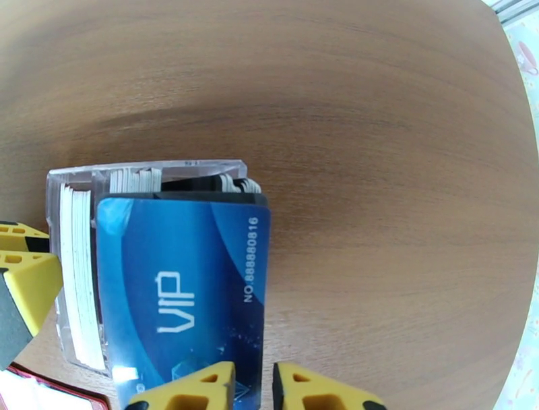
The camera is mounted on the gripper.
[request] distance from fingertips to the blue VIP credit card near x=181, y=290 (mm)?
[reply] It's 40 millimetres.
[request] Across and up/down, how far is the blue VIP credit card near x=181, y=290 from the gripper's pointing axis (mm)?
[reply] To line the gripper up with the blue VIP credit card near x=181, y=290 in its own frame, it should move 28 millimetres to the left and 29 millimetres up.
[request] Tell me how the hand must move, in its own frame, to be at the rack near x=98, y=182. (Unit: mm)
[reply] Move the gripper 69 millimetres to the left, 54 millimetres up and 37 millimetres forward.
